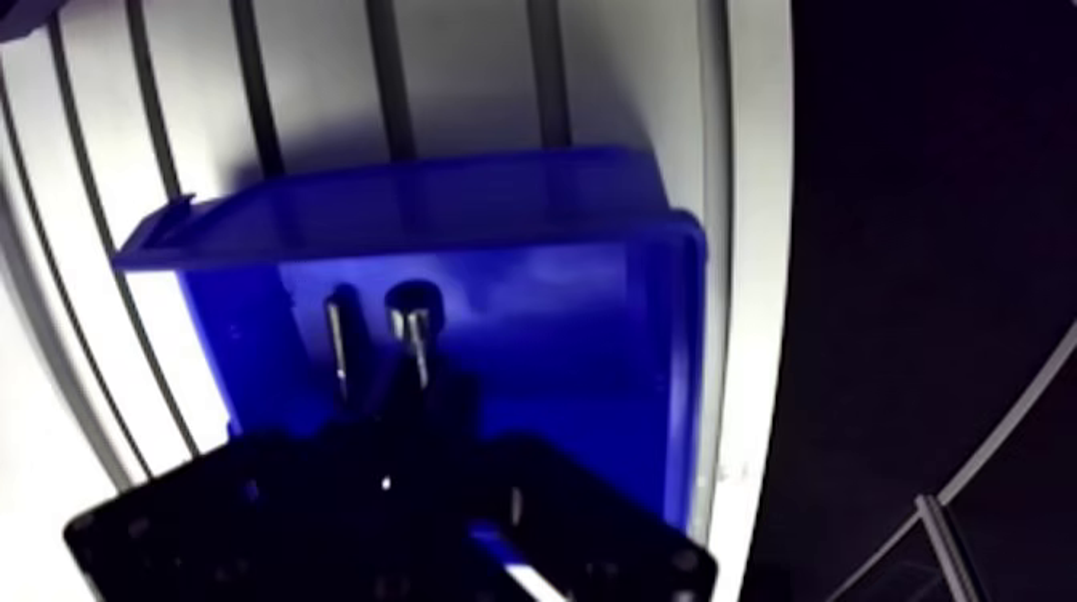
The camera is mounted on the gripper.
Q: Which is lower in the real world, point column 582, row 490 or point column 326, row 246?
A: point column 326, row 246
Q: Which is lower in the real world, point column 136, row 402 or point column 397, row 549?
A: point column 136, row 402
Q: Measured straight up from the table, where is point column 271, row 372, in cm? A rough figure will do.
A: roughly 2cm
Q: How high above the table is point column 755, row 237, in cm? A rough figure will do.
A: roughly 0cm
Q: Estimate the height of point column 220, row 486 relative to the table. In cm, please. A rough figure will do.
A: roughly 11cm
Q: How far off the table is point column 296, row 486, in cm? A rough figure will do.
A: roughly 12cm
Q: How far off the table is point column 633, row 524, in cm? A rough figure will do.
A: roughly 11cm
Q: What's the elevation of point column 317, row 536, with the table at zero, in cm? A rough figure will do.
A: roughly 13cm
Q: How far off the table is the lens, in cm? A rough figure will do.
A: roughly 19cm
